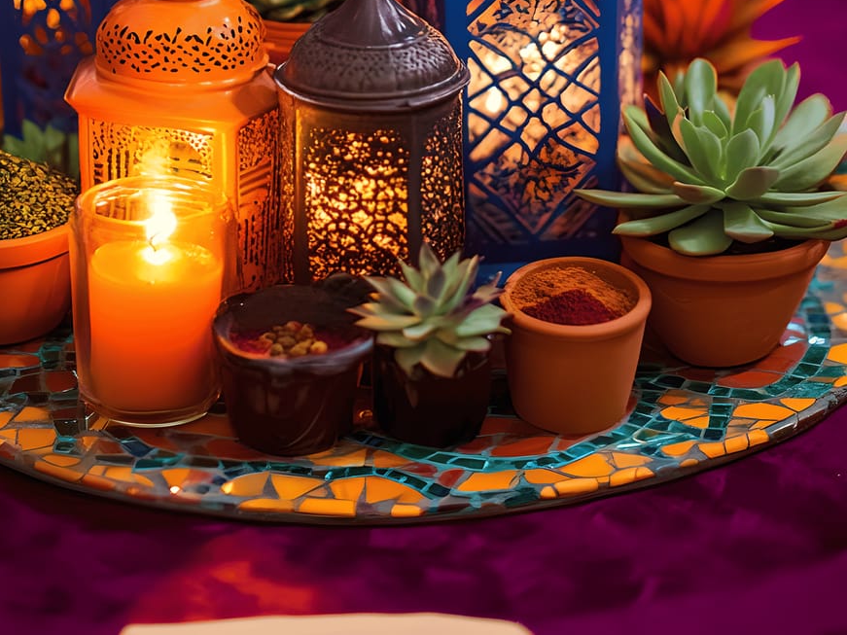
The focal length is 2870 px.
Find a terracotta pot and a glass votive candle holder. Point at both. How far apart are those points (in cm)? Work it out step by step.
Terracotta pot: at (723, 299), depth: about 129.2 cm
Glass votive candle holder: at (149, 297), depth: about 125.0 cm
Offset across the image: about 25.6 cm
Depth offset = 129.2 - 125.0 = 4.2 cm
Total distance = sqrt(offset across the image^2 + depth offset^2) = sqrt(25.6^2 + 4.2^2) = 25.9 cm
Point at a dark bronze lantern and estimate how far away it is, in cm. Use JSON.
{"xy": [369, 138], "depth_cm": 126.5}
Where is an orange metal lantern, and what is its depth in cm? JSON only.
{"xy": [184, 81], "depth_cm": 129.7}
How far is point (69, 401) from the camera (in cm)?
128.6
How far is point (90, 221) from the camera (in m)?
1.270
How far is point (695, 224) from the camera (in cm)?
129.7
